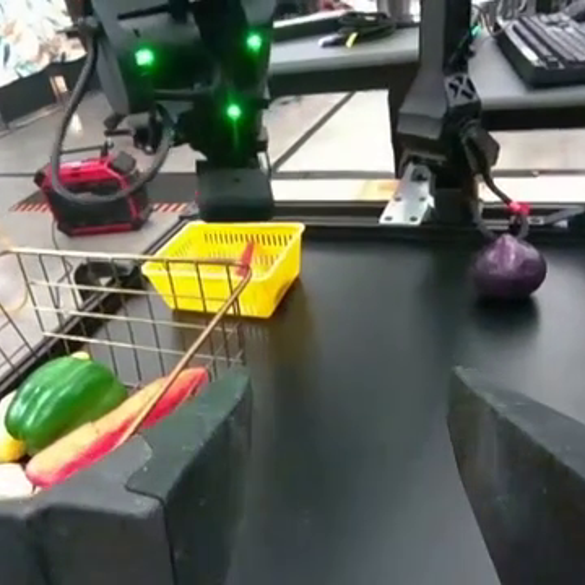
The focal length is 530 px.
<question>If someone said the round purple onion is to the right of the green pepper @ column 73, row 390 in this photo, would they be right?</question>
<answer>Yes.</answer>
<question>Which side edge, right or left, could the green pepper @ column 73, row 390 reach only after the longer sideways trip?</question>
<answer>Right.</answer>
